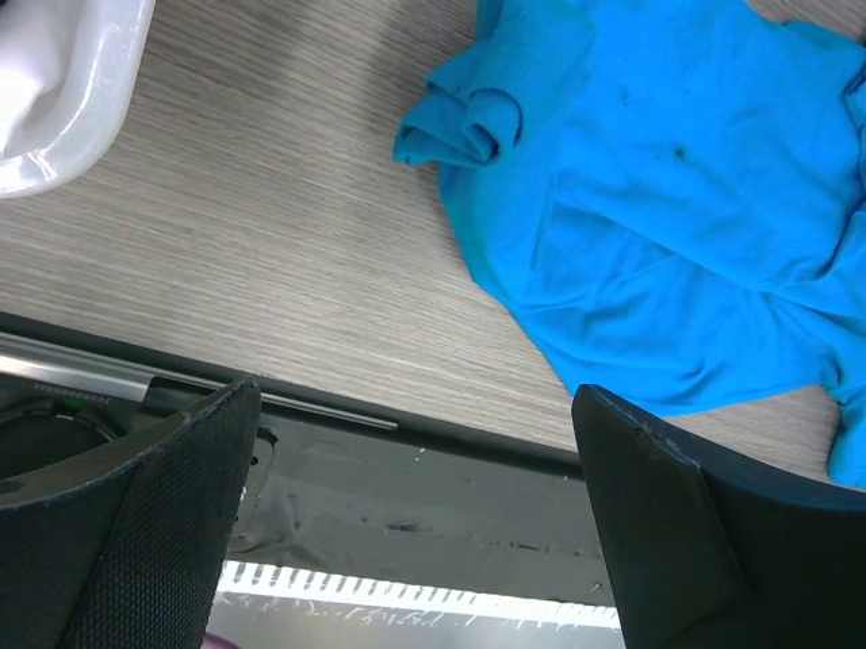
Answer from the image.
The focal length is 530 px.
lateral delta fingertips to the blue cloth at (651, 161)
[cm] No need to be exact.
Right by 12 centimetres
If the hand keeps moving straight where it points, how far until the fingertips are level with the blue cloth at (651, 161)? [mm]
Approx. 163 millimetres
